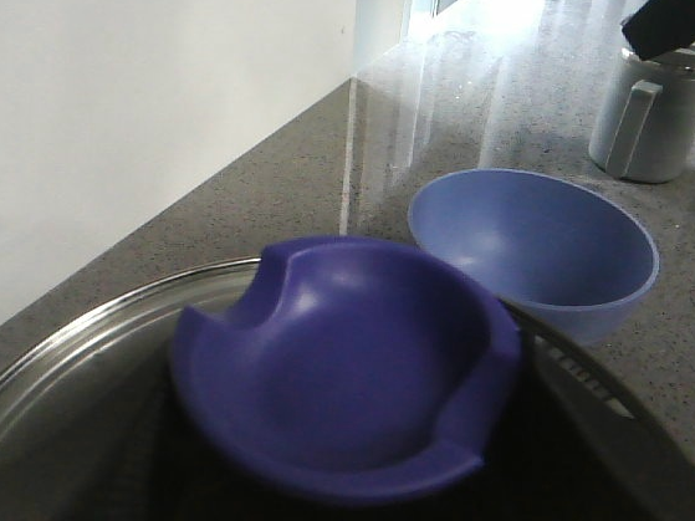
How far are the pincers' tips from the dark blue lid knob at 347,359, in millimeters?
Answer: 11 mm
